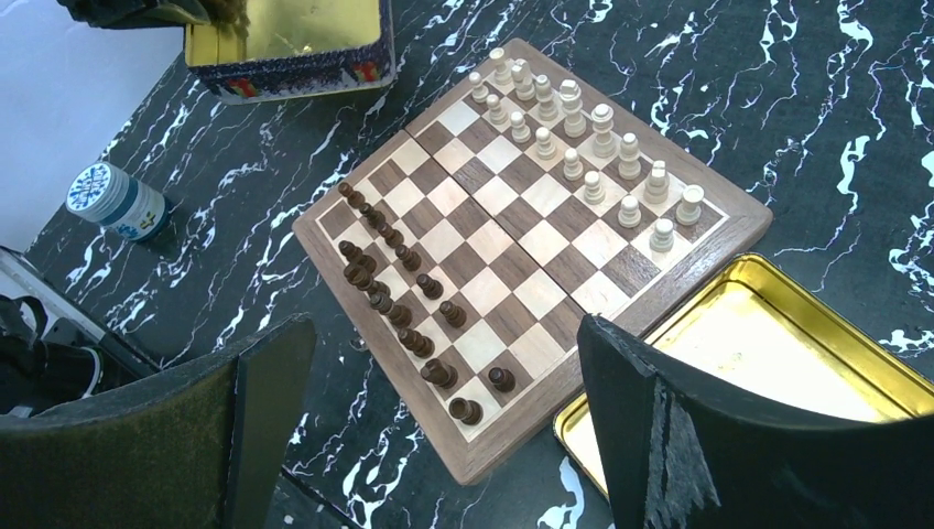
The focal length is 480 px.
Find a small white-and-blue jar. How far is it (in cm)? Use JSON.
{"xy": [111, 198], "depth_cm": 49.8}
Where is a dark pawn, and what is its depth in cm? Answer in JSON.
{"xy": [465, 410], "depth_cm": 30.8}
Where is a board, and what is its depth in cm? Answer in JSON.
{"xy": [533, 258], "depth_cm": 36.6}
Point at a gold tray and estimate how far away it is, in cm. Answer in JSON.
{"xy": [753, 331], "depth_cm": 32.0}
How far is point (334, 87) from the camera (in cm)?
42.8
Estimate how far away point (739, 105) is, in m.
0.391
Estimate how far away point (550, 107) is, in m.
0.406
